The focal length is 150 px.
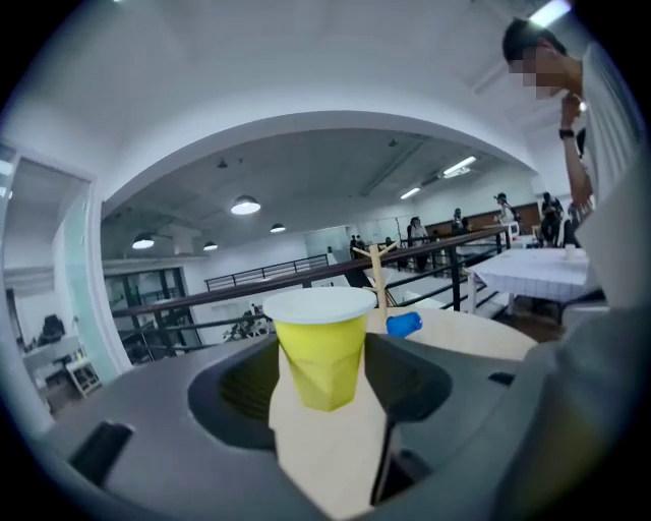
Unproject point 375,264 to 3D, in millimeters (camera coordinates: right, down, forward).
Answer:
(137, 9, 397)

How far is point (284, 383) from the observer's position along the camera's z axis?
0.364 meters

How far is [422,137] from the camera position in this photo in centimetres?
269.5

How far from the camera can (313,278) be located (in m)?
0.972

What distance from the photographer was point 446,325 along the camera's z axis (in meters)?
0.444

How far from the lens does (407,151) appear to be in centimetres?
336.9

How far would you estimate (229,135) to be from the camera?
0.874 metres

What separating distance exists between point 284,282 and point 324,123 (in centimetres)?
129.1

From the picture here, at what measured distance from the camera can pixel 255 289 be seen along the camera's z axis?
3.082 feet

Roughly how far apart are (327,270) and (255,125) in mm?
1206

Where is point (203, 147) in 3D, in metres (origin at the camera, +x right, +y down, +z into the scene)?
(-0.968, -0.915, 0.869)

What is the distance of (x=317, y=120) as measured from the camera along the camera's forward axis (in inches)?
37.87

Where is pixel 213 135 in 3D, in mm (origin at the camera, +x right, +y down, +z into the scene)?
(-840, -944, 808)

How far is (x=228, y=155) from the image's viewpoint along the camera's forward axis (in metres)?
2.221
